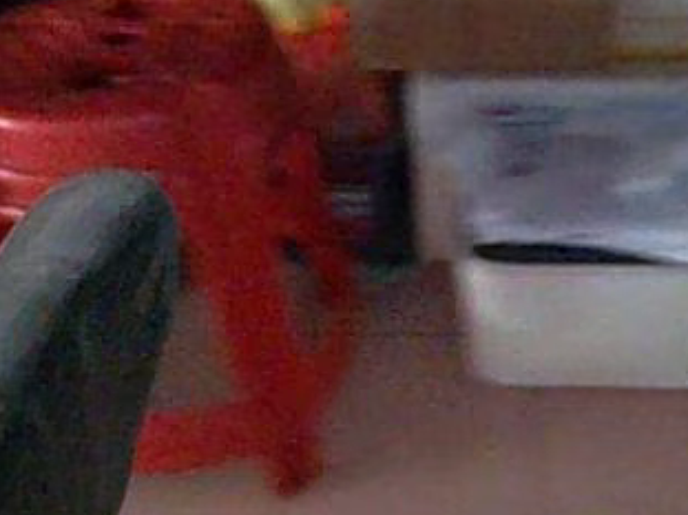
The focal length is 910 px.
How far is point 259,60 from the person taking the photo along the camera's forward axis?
0.804 meters

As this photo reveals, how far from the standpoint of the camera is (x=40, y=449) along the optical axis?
69 mm

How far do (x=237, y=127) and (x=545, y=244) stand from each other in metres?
0.333

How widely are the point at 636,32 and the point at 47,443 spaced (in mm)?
1057

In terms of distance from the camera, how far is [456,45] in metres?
1.028

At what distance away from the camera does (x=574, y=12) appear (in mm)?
989

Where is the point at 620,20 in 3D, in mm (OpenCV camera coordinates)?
(326, -280, 1011)

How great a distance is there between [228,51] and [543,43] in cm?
40.7

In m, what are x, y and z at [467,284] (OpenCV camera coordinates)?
(0.134, 0.027, 0.964)

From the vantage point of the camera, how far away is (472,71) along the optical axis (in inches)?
41.34

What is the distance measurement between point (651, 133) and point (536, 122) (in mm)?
128

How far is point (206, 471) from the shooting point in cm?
103.0

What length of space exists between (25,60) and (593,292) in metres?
0.608

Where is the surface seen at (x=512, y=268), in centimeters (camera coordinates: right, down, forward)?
(17.5, 1.0, 92.3)

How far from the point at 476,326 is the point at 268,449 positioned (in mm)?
263

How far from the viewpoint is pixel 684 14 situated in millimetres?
1001

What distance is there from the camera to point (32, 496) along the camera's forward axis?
6.8 cm

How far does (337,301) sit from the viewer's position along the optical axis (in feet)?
3.570
